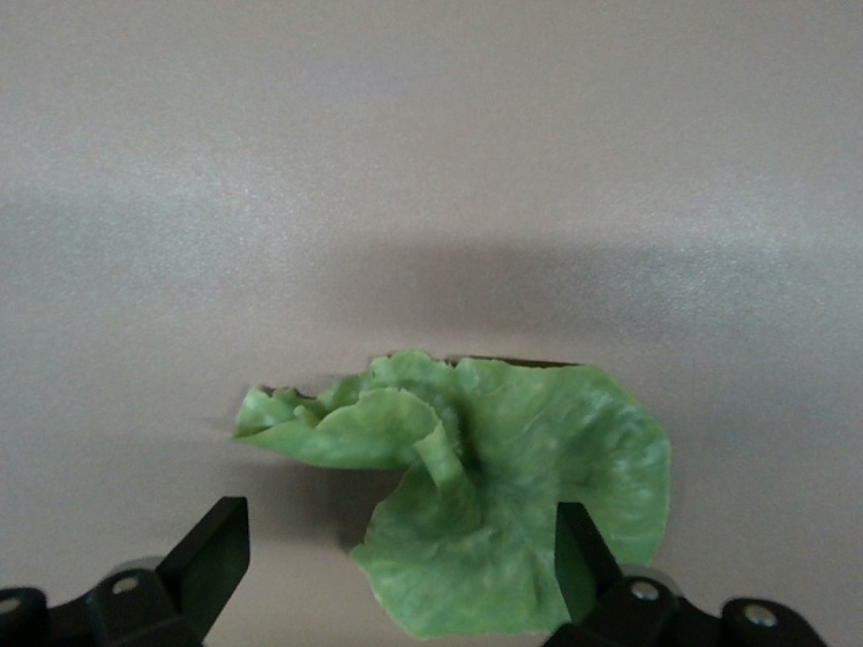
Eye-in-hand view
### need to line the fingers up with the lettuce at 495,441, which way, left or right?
right

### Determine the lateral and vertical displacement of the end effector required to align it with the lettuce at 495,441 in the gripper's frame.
3.0 centimetres to the right, then 2.4 centimetres up

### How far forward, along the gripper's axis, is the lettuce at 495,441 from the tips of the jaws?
1.1 centimetres

